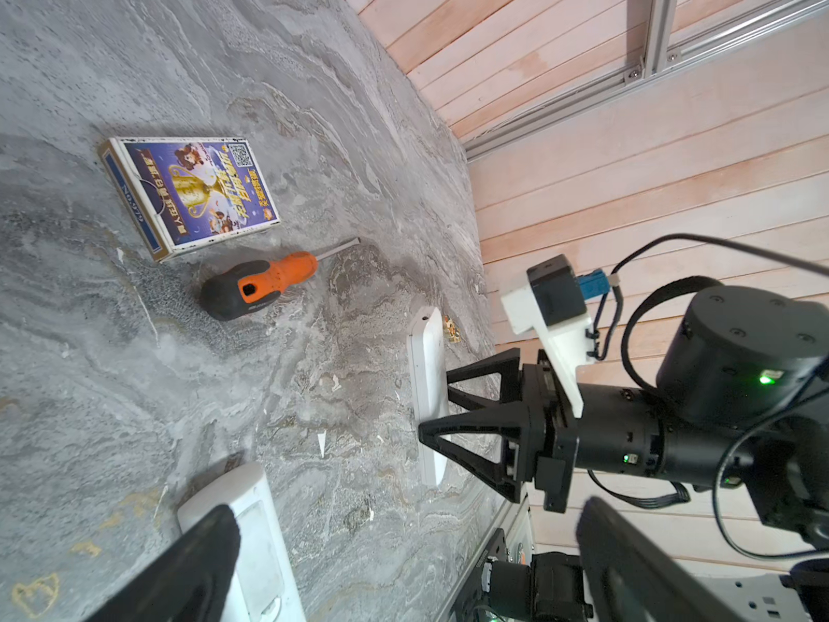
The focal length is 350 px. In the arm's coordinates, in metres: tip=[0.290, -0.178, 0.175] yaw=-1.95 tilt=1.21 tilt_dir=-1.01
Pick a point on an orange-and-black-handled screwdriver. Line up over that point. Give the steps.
Orange-and-black-handled screwdriver: at (242, 290)
Spot straight below the gripper: (125, 504)
Error right in the image ≈ 0.024 m
Error up in the image ≈ 0.114 m
Image right, in the arm's axes = (cos(yaw), sin(yaw)) = (cos(-1.95), sin(-1.95)) = (-0.370, -0.929)
Image up, in the arm's axes = (-sin(yaw), cos(yaw)) = (0.929, -0.370)
Move = error right × image right + error up × image up = 0.024 × (-0.370, -0.929) + 0.114 × (0.929, -0.370) = (0.097, -0.064) m
Goal = tip + move = (0.290, -0.178) + (0.097, -0.064) = (0.387, -0.242) m
Length of the move = √(0.097² + (-0.064)²) = 0.116 m
Lined up before moving (within 0.02 m)? 0.116 ≥ 0.02, so no
